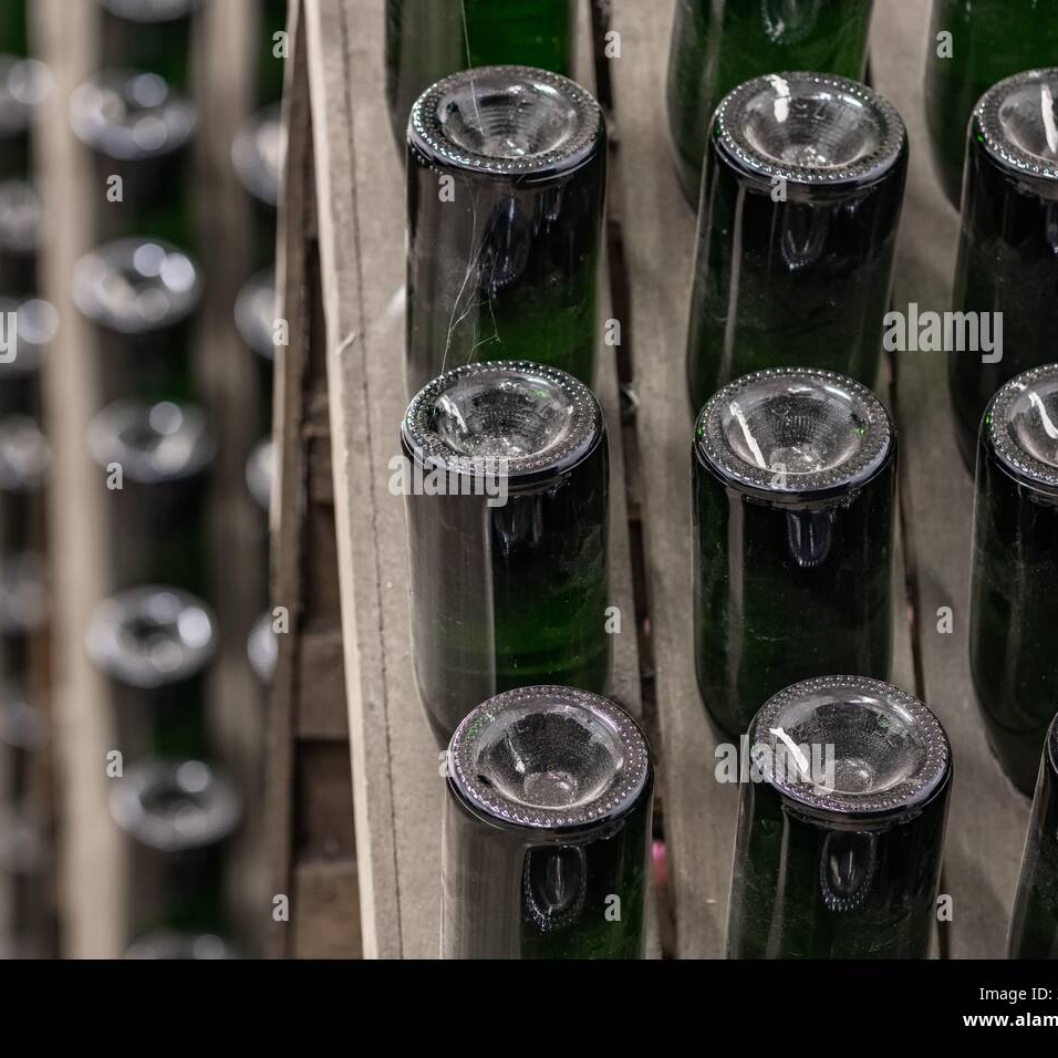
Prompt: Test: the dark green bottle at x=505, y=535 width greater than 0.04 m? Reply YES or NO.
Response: YES.

